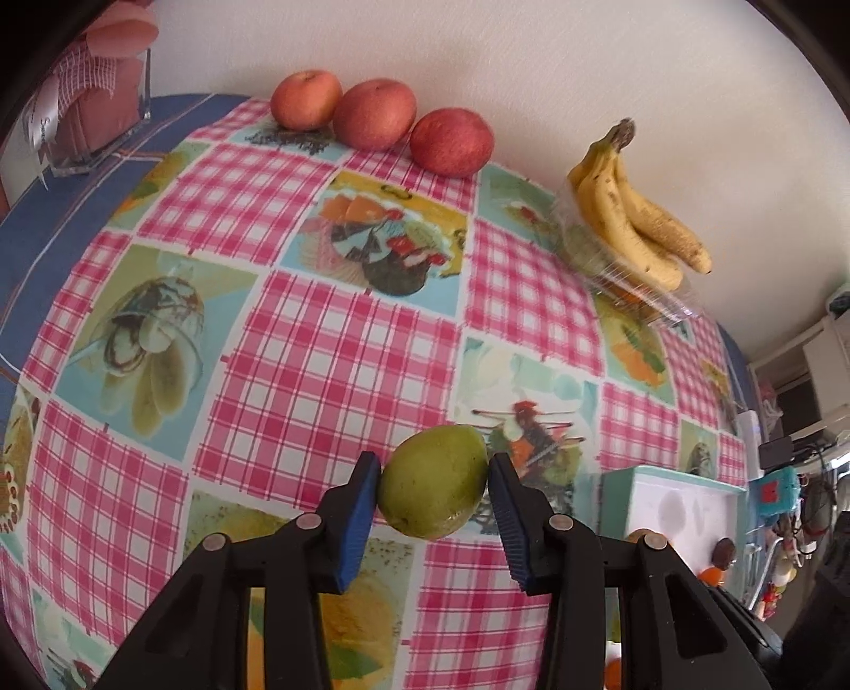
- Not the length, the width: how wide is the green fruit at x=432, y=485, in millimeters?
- Just about 36 millimeters.
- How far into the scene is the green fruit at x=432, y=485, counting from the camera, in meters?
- 0.102 meters.
